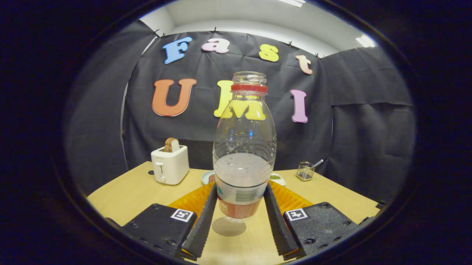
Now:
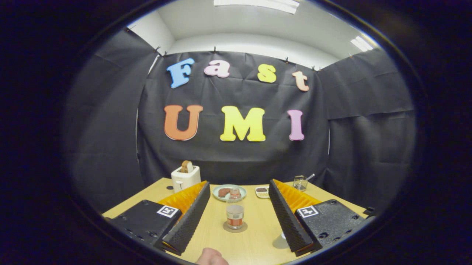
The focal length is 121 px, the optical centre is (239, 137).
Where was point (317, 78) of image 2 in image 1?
[321, 65]
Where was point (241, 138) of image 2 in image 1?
[238, 115]
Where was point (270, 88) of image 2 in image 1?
[272, 67]
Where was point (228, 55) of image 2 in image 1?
[228, 34]
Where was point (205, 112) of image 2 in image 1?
[199, 86]
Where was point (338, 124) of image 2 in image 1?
[342, 110]
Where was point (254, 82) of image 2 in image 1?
[255, 59]
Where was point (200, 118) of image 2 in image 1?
[193, 92]
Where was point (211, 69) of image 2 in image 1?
[209, 45]
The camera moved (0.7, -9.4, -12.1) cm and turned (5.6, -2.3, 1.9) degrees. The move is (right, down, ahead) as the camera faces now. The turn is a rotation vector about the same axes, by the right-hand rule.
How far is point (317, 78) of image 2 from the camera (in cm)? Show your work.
In image 1: (321, 65)
Lens distortion: too large to triangulate
Estimated depth ≈ 110.5 cm
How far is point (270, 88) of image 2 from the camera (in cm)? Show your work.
In image 1: (272, 67)
Lens distortion: too large to triangulate
Estimated depth ≈ 99.0 cm
